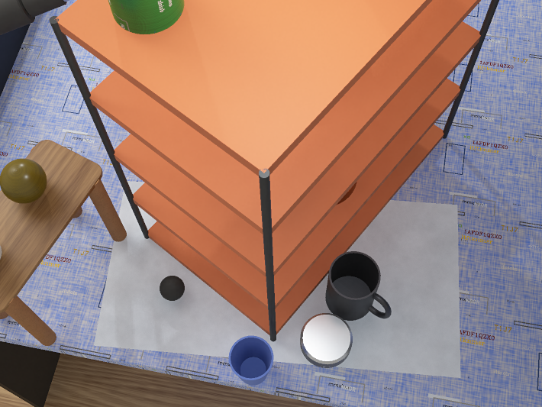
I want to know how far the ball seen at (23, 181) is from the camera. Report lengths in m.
1.06 metres or so.
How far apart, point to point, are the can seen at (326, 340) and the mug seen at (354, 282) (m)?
About 0.12 metres apart.
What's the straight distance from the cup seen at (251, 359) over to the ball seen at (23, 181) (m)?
They're about 0.46 metres apart.
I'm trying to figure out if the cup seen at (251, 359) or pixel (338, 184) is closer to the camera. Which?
Pixel (338, 184) is closest.
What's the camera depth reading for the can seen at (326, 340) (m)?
Looks like 1.20 metres.
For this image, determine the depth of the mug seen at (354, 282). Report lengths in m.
Depth: 1.27 metres.
